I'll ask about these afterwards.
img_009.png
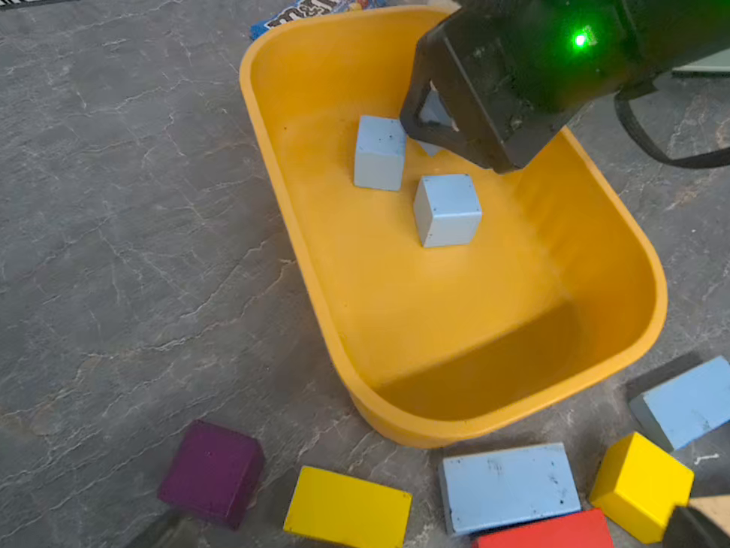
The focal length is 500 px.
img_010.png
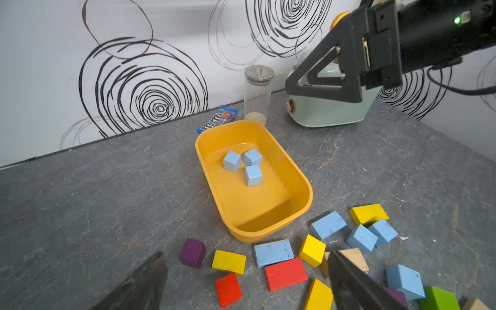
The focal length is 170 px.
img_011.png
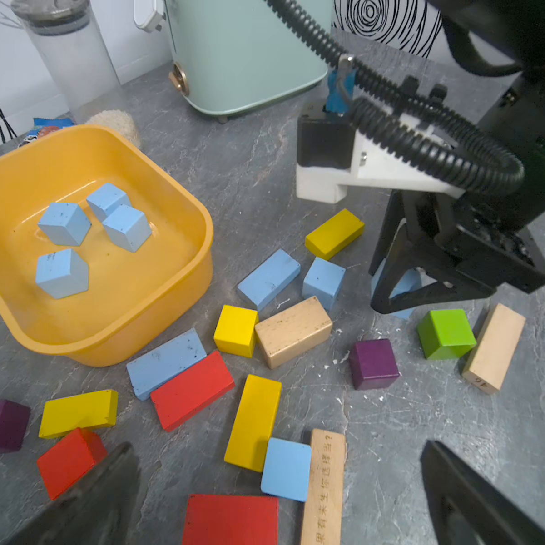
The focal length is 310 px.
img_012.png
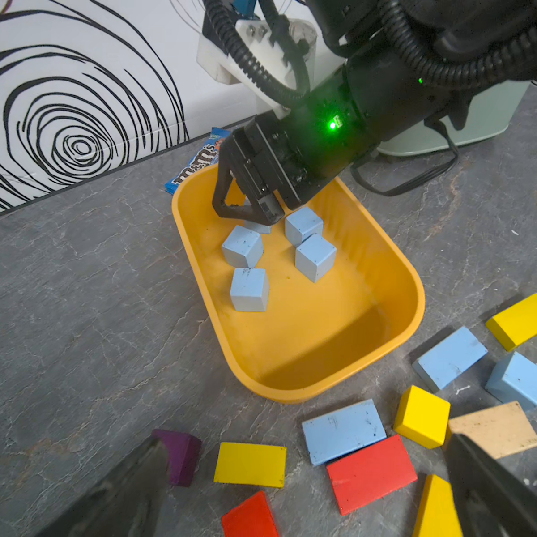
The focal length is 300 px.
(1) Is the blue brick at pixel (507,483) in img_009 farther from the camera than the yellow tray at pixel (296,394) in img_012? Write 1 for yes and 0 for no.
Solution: 1
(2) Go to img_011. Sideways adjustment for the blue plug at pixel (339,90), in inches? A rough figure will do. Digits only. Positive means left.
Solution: -1
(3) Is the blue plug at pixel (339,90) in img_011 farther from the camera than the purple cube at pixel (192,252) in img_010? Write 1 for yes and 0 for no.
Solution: 0
